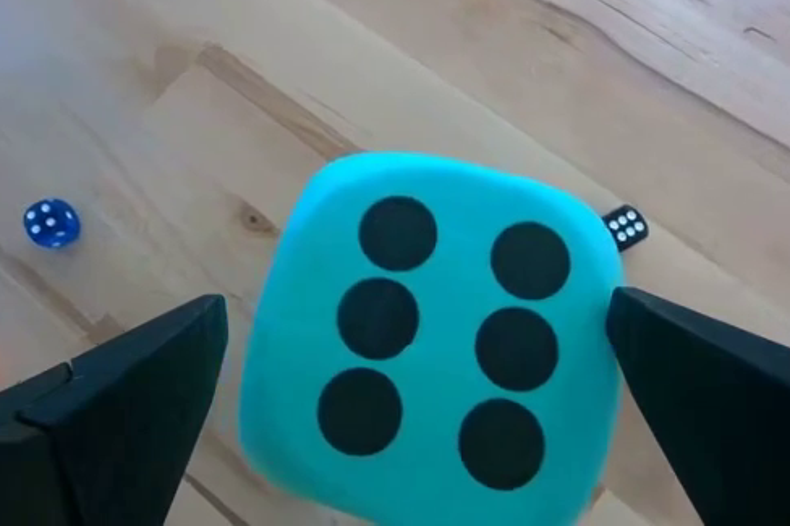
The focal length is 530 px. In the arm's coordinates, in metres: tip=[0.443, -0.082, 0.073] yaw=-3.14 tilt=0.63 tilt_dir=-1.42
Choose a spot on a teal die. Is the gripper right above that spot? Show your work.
Teal die: pixel (431, 355)
Going straight down, the gripper lands at: (432, 322)
Error right in the picture ≈ 0.000 m
Error up in the picture ≈ -0.007 m
Picture right, in the arm's axes = (cos(yaw), sin(yaw)) = (cos(-3.14), sin(-3.14)) = (-1.000, -0.002)
Picture up, in the arm's axes = (-sin(yaw), cos(yaw)) = (0.002, -1.000)
Move = error right × picture right + error up × picture up = 0.000 × (-1.000, -0.002) + (-0.007) × (0.002, -1.000) = (0.000, 0.007) m
New position = tip + move = (0.443, -0.082) + (0.000, 0.007) = (0.443, -0.075) m
Length of the move = √(0.000² + 0.007²) = 0.007 m
Lined up (within 0.02 m)? 0.007 < 0.02, so yes
